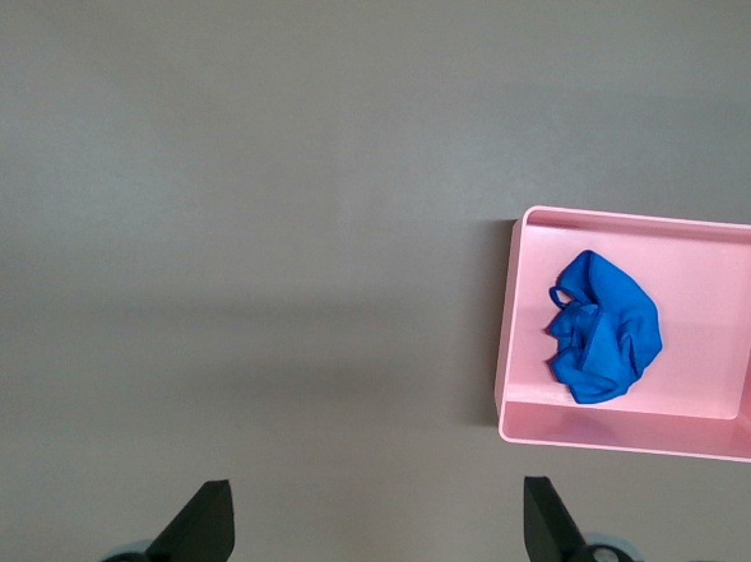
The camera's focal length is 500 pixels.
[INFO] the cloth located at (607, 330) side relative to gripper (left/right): Right
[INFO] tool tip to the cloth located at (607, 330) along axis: 38.2 cm
